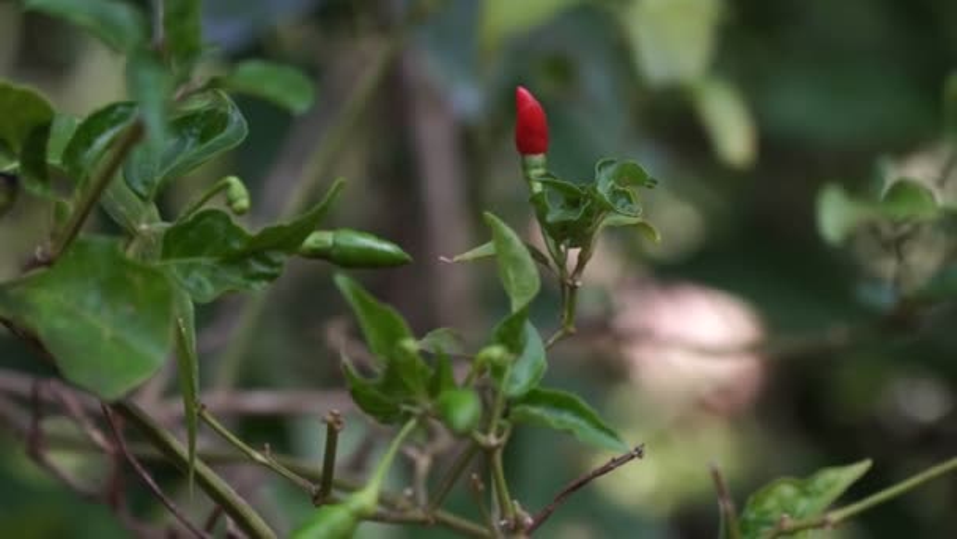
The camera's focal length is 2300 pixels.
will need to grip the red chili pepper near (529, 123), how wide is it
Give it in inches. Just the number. 0.3
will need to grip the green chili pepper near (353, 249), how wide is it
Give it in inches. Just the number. 0.3
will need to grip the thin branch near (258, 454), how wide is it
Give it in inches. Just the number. 0.1
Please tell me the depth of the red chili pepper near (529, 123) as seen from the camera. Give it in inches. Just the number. 21.3
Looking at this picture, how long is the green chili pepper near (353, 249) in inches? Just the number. 1.0
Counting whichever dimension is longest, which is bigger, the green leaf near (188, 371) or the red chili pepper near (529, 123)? green leaf
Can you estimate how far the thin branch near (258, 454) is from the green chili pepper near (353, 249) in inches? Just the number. 2.5
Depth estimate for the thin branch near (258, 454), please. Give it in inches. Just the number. 21.8
